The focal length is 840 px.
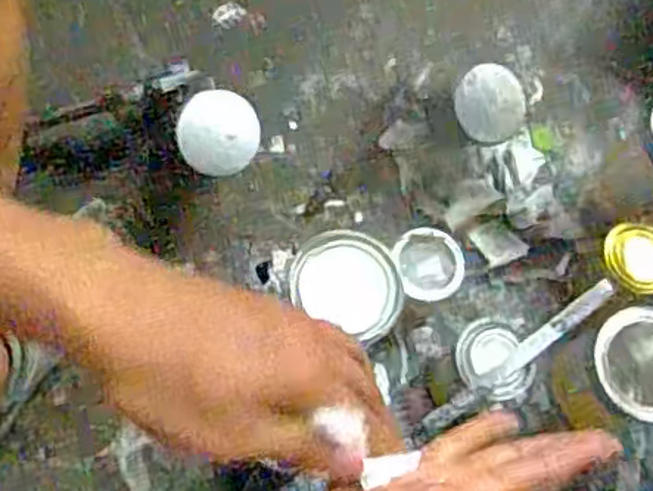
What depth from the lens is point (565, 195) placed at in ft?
3.114

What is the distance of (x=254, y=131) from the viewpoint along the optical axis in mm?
809

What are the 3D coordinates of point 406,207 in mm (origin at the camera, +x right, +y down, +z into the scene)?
(88, -42, 927)

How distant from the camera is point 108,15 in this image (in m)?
0.971

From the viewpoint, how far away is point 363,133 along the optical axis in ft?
3.134

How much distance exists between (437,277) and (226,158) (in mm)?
242

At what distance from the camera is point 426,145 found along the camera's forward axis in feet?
3.073

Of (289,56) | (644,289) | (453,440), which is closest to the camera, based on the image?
(453,440)

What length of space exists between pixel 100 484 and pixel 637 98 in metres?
0.736

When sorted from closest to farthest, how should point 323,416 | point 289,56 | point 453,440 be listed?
point 323,416 → point 453,440 → point 289,56

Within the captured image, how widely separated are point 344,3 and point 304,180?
9.62 inches

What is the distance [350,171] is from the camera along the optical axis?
0.937 meters

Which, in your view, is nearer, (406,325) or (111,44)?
(406,325)

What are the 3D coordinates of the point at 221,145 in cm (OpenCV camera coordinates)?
(-9.8, -9.5, 79.7)

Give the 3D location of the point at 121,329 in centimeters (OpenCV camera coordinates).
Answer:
(-8.4, 3.4, 35.3)

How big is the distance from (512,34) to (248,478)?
2.032 ft

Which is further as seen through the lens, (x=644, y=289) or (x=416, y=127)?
(x=416, y=127)

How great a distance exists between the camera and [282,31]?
0.997 metres

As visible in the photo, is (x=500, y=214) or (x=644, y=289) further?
(x=500, y=214)

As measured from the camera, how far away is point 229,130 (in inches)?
31.31

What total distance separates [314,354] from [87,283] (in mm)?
105

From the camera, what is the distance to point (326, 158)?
0.943 metres

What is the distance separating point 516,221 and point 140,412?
1.977ft
